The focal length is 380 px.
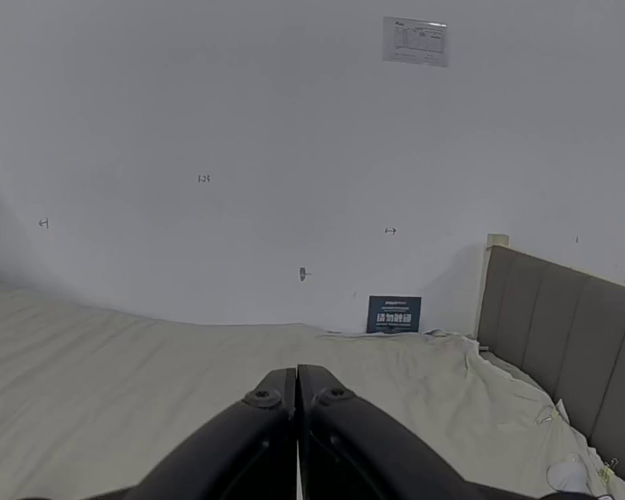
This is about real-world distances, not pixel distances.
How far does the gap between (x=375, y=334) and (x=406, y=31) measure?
983 millimetres

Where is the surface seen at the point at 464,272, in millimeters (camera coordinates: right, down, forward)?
(509, 82, 1224)

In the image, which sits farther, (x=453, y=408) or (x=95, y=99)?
(x=95, y=99)

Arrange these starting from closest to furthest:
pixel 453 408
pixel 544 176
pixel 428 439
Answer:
pixel 428 439 → pixel 453 408 → pixel 544 176

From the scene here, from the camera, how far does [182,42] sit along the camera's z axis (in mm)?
1102

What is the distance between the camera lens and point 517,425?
0.631 meters

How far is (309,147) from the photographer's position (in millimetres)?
1163

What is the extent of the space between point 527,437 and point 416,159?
0.866 meters

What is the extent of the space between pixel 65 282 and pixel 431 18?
1.612 metres

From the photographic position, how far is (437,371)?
895mm

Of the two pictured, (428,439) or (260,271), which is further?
(260,271)

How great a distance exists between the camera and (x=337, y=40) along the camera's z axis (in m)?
1.108

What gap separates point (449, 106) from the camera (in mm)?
1142

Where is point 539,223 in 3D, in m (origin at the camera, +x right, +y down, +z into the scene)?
(0.801, -0.076, 1.198)

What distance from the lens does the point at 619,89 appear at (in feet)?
3.649

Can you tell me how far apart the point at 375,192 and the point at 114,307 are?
0.984 meters

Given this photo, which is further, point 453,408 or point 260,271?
point 260,271

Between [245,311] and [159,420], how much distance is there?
2.039ft

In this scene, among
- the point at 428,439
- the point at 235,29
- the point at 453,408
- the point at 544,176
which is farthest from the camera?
the point at 544,176

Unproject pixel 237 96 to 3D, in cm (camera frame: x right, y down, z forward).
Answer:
(-23.9, -48.6, 113.5)

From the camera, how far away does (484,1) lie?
1077 millimetres

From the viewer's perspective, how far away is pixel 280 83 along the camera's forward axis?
3.707ft

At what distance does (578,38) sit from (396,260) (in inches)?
44.37
